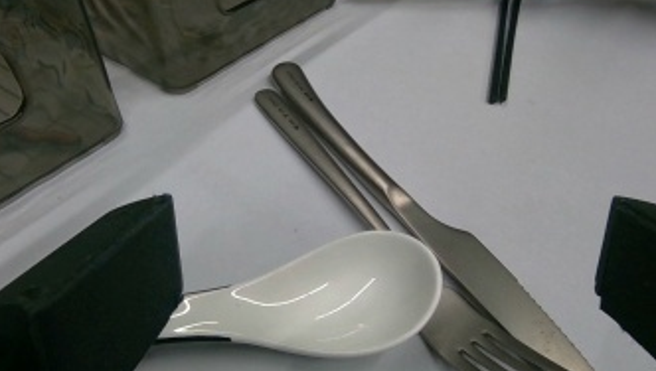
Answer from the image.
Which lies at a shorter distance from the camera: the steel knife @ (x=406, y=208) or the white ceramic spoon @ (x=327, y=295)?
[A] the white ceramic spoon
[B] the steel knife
[A] the white ceramic spoon
